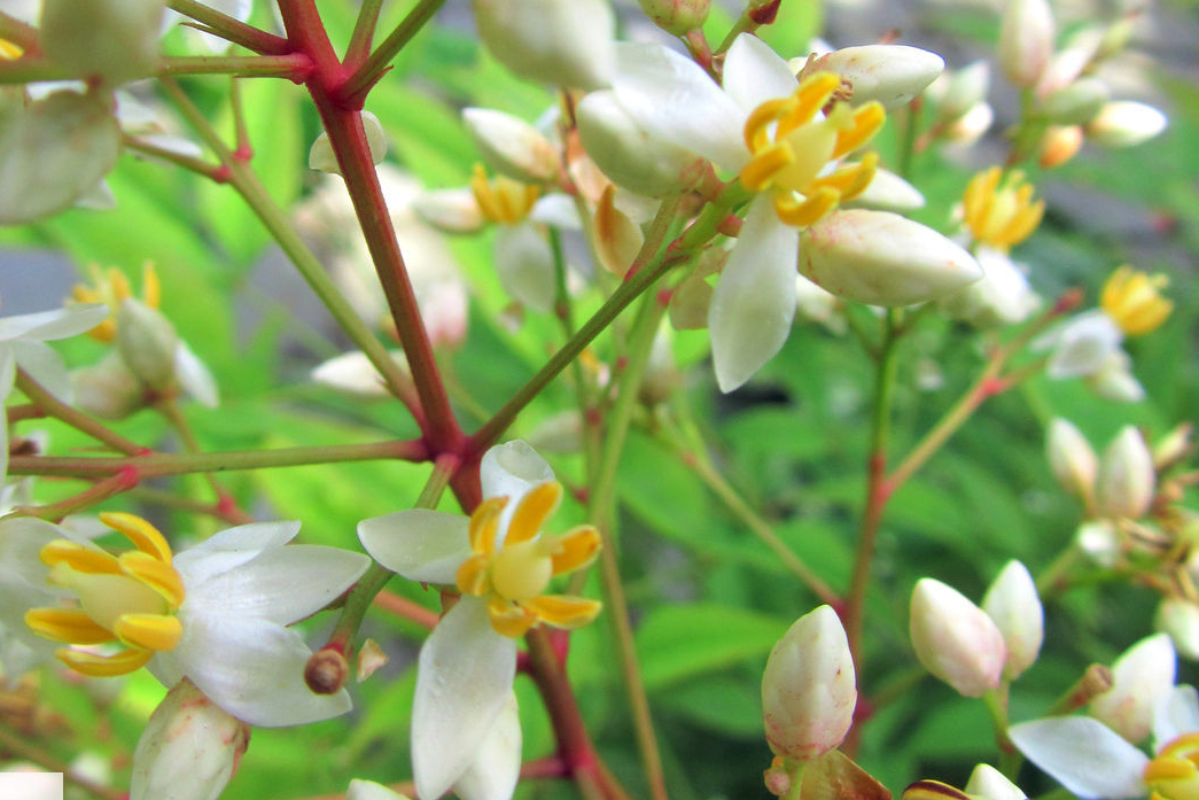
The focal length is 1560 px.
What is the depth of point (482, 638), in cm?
5.1
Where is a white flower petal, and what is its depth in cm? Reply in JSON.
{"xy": [457, 696], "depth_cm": 5.0}
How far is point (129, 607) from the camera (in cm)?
5.1
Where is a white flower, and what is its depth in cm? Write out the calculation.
Location: (482, 611)
Opposite edges: (435, 799), (512, 443)
Span in pixels = √((512 − 435)² + (799 − 443)²) = 364 px
Physical span ≈ 1.2 cm
Depth = focal length × physical span ÷ span in pixels = 1560 × 1.2 ÷ 364 = 5.1 cm
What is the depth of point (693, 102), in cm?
4.9
